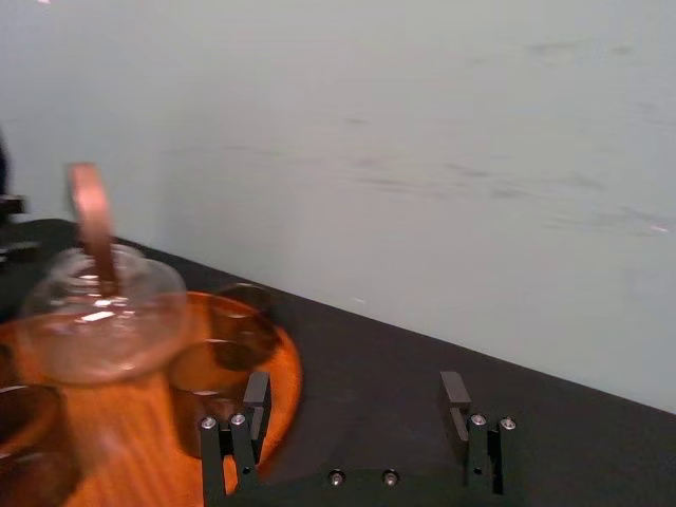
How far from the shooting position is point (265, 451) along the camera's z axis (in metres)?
0.295

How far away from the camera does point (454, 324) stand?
0.450 metres

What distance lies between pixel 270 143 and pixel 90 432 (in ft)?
1.157

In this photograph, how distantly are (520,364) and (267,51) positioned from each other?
44.0 centimetres

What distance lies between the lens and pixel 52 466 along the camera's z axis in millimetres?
247

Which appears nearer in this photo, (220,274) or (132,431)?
(132,431)

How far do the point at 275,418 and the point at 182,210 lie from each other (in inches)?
16.20

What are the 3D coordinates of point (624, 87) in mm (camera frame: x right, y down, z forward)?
(218, -133, 316)

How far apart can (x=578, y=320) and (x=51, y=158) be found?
921 mm

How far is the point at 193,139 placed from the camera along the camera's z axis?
0.578 meters

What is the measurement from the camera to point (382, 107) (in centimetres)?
42.1

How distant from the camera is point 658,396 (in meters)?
0.365

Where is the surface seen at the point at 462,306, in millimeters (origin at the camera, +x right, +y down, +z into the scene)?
(129, 50, 439)

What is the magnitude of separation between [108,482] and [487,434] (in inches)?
10.17

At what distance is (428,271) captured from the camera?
0.448 metres

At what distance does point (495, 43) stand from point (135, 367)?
418 millimetres

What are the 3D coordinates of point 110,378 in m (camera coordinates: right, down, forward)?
(-0.198, 0.102, 0.356)

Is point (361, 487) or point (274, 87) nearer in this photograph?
point (361, 487)

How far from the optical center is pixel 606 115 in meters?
0.327

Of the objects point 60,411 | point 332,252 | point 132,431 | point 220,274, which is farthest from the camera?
point 220,274

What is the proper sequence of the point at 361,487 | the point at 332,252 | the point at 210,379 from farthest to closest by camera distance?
the point at 332,252 → the point at 210,379 → the point at 361,487

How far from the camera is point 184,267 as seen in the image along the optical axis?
622 mm

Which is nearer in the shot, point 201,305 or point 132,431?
point 132,431
